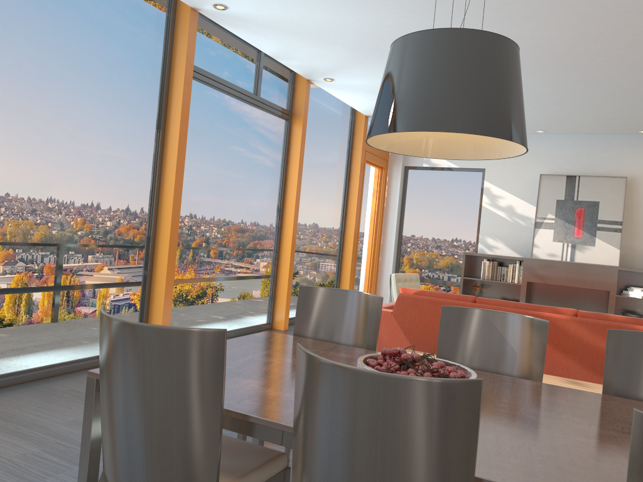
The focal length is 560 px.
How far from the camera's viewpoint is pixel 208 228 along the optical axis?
5.73 meters

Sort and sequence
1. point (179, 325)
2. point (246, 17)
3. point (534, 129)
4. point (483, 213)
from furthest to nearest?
point (483, 213)
point (534, 129)
point (179, 325)
point (246, 17)

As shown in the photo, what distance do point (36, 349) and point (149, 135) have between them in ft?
6.53

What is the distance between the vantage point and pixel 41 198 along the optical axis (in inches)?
157

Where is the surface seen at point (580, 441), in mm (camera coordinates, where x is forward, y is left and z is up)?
(1650, -768, -609)

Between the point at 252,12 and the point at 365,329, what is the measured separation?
333cm

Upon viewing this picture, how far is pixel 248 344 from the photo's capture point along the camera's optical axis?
2.58 meters

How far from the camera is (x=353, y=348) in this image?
2.72 m

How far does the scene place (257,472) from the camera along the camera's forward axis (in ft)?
5.88

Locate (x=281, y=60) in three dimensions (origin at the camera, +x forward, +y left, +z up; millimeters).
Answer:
(6262, 448, 1976)

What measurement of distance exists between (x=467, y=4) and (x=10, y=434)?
168 inches

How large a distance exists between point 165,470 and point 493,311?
5.52ft

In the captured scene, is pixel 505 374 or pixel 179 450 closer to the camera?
pixel 179 450

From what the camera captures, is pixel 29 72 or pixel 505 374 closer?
pixel 505 374

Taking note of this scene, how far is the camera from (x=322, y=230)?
8125mm

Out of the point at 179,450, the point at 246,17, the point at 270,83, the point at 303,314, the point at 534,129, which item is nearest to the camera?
the point at 179,450

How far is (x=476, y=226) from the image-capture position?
9.35 meters

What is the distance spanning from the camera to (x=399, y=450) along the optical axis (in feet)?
3.99

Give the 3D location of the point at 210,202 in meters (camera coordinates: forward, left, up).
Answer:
(5.73, 1.15, 0.35)

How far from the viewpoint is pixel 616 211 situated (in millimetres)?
8176

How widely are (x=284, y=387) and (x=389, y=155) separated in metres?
8.22

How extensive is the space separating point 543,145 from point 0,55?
7680 mm

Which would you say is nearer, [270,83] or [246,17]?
[246,17]
